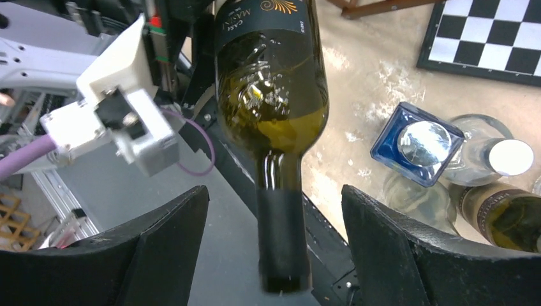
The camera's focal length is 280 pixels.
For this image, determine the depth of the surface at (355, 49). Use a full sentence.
The distance between the lens and the surface at (355, 49) is 50.3 centimeters.
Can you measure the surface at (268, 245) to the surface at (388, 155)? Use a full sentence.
A string stretched from the surface at (268, 245) to the surface at (388, 155) would measure 14.3 centimeters.
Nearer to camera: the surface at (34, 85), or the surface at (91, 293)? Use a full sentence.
Out of the surface at (34, 85) and the surface at (91, 293), closest to the camera is the surface at (91, 293).
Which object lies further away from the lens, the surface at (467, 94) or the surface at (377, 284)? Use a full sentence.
Between the surface at (377, 284) and the surface at (467, 94), the one that lies farther from the camera is the surface at (467, 94).
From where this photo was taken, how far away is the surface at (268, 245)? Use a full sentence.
The distance from the camera to the surface at (268, 245) is 15.0 centimeters.
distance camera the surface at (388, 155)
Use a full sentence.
Looking through the camera, the surface at (388, 155) is about 23.8 centimeters away.
